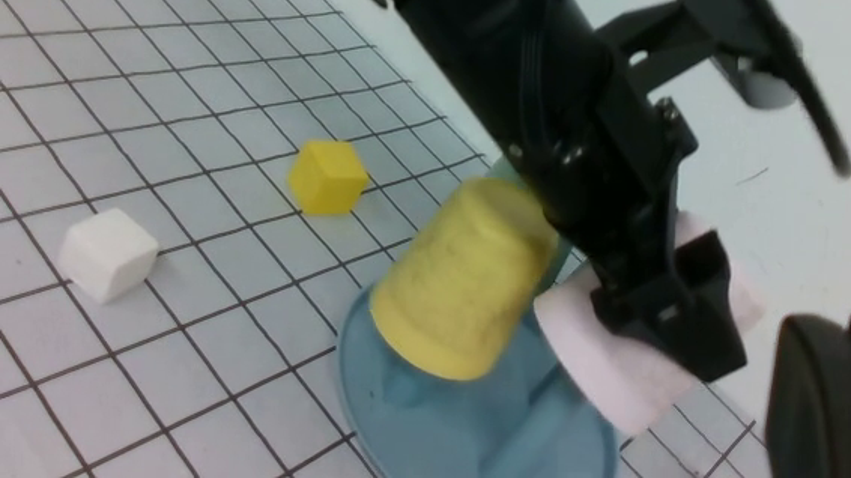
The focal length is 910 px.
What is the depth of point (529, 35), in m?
0.29
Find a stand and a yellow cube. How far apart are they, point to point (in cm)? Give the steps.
Stand: at (388, 396), depth ~ 44.7 cm
Yellow cube: at (328, 176), depth ~ 51.7 cm
Gap in the image plane ~ 11.2 cm
Depth gap = 51.7 - 44.7 = 7.0 cm
Total distance = sqrt(gap in the image plane**2 + depth gap**2) = sqrt(11.2**2 + 7.0**2) = 13.2 cm
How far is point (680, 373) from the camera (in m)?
0.36
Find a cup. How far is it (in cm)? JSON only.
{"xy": [609, 366], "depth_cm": 35.8}
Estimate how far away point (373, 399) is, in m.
0.45
